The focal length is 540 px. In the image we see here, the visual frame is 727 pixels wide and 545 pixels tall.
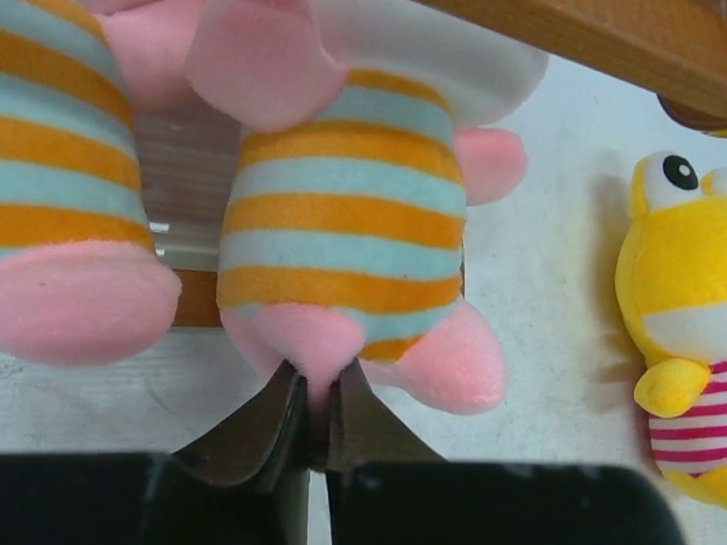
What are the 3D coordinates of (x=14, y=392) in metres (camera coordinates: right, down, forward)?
(-0.118, 0.040, 0.174)

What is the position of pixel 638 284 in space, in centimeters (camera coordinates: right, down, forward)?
(14.8, 0.7, 29.1)

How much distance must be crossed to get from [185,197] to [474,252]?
0.493 feet

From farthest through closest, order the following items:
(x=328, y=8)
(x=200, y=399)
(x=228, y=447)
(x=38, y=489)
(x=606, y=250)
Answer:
(x=606, y=250)
(x=200, y=399)
(x=328, y=8)
(x=228, y=447)
(x=38, y=489)

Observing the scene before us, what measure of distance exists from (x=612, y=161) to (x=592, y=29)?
289mm

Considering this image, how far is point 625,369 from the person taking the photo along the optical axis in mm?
329

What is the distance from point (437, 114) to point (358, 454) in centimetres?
9.8

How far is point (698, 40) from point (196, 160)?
0.171 metres

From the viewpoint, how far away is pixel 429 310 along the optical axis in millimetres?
150

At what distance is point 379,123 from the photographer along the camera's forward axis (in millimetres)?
134

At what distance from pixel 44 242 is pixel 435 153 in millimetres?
93

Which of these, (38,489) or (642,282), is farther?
(642,282)

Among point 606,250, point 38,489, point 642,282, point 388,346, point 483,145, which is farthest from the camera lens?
point 606,250

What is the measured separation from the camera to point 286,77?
0.125 meters

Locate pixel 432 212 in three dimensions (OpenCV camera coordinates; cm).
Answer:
(1.8, -1.5, 14.0)

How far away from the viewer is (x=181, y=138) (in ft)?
0.703

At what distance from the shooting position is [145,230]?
0.125 m

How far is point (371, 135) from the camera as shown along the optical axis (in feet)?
0.436

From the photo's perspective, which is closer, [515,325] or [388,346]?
[388,346]

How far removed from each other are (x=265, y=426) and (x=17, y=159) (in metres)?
0.072

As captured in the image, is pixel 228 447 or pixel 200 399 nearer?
pixel 228 447

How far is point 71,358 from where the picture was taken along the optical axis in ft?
0.348

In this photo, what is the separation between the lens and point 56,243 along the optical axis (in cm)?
10.6
